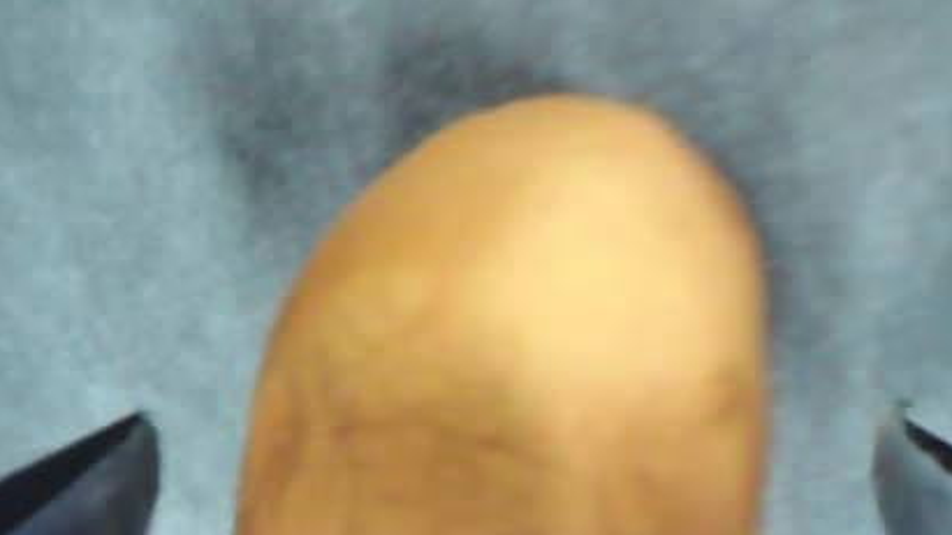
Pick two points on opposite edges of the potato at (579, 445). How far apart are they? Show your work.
True span: about 5.5 cm
Edges: (246, 445), (763, 445)
Span in pixels = 763 - 246 = 517 px
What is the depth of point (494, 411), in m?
0.095
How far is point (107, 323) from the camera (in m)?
0.169
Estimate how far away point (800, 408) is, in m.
0.147
